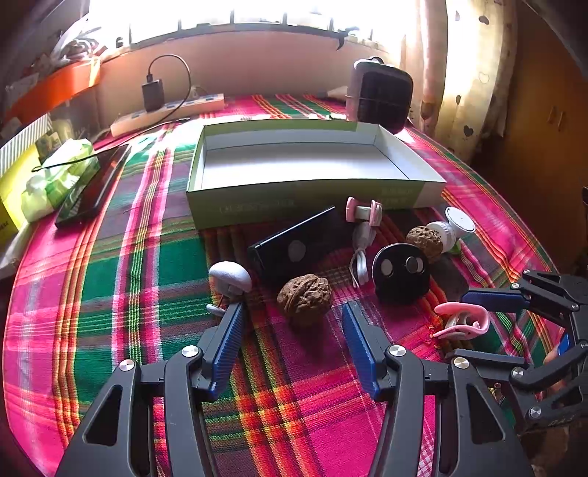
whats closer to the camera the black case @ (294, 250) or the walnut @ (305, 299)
the walnut
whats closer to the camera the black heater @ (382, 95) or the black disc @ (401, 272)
the black disc
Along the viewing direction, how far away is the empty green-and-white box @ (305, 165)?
24 centimetres
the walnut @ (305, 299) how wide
3 centimetres
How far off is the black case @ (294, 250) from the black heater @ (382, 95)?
33 centimetres
